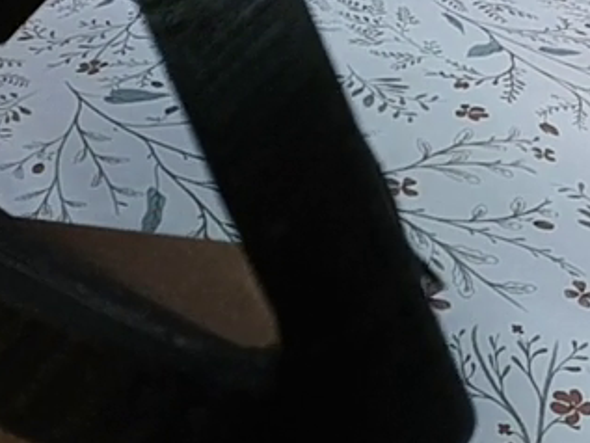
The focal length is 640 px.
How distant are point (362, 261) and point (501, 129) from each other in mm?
267

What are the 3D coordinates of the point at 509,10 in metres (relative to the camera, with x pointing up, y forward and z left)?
(0.159, 0.438, -0.158)

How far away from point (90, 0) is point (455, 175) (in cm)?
32.0

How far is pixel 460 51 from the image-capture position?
1.202 feet

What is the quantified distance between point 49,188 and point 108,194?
2.7 cm

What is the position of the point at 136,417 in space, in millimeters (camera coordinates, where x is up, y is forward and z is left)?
(-13, 40, 11)

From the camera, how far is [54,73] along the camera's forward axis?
0.335 meters

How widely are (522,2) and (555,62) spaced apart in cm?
12.5

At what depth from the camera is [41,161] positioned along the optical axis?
0.262m

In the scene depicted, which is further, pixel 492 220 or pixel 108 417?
pixel 492 220

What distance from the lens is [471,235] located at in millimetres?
225

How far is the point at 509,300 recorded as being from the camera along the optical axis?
19.8 cm

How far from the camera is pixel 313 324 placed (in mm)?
43

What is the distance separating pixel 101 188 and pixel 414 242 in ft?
0.404

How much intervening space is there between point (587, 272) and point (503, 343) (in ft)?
0.168

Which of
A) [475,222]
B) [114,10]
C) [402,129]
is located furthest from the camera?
[114,10]

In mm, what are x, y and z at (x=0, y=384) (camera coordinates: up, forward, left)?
(-11, 38, 20)

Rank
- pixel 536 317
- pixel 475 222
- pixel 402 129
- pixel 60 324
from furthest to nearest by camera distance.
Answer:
pixel 402 129
pixel 475 222
pixel 536 317
pixel 60 324

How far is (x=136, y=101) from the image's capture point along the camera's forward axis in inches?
12.02

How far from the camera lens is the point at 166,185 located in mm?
248

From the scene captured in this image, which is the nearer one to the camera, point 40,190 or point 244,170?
point 244,170

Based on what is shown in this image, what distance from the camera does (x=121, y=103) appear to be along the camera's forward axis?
305mm
